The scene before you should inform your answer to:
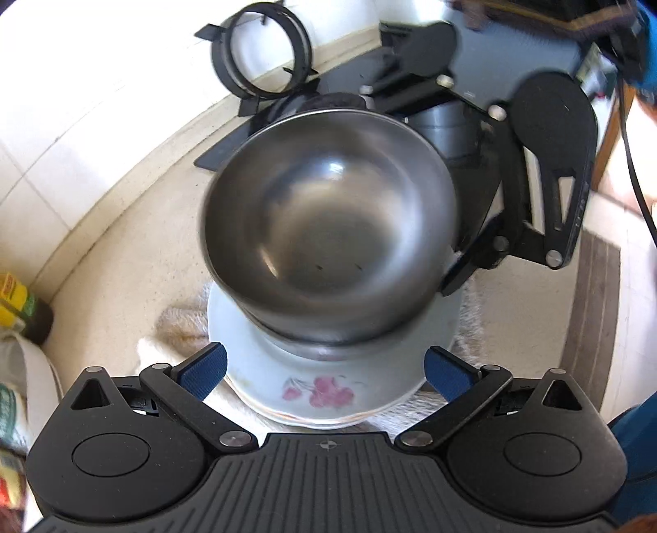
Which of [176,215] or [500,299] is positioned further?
[176,215]

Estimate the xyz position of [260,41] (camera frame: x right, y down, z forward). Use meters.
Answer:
(-0.144, -0.517, 0.509)

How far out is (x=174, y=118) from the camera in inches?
18.19

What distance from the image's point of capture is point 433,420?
67 millimetres

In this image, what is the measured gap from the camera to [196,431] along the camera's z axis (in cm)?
6.3

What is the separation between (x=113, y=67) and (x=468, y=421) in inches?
23.48

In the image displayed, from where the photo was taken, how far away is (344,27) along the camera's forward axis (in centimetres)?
66.2

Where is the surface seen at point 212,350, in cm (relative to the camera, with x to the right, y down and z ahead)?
(-4.6, 2.9, 11.5)

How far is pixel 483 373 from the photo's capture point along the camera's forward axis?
91 mm

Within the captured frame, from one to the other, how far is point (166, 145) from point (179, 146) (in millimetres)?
46

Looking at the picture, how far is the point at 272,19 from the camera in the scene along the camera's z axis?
49.0 cm

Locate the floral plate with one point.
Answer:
[316,390]

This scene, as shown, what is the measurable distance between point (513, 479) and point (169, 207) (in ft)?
1.306

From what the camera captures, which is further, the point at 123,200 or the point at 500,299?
the point at 123,200

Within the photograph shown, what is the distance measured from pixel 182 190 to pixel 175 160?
107 millimetres

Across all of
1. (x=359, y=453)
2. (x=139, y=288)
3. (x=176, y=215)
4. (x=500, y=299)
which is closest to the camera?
(x=359, y=453)

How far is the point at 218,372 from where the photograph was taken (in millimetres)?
116

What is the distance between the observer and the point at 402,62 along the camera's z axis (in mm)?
123
